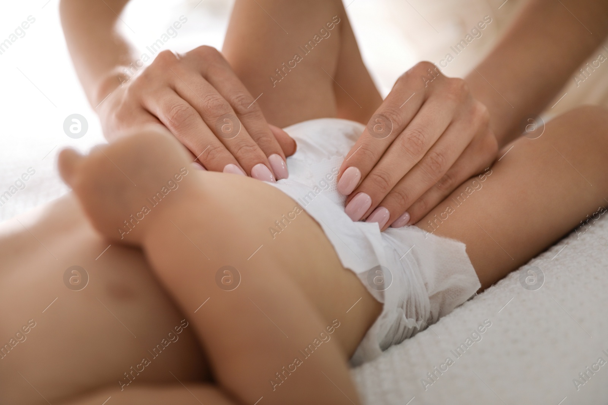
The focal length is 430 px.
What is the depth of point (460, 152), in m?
0.330
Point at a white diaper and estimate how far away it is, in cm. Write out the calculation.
Position in the image: (375, 253)
Edges: (291, 125), (433, 320)
Apparent size = sqrt((433 - 291)^2 + (320 - 125)^2) = 241 px
Actual size: about 16.0 cm
Depth = focal length * actual size / apparent size = 430 * 16.0 / 241 = 28.5 cm
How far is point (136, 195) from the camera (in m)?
0.218
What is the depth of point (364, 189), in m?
0.298
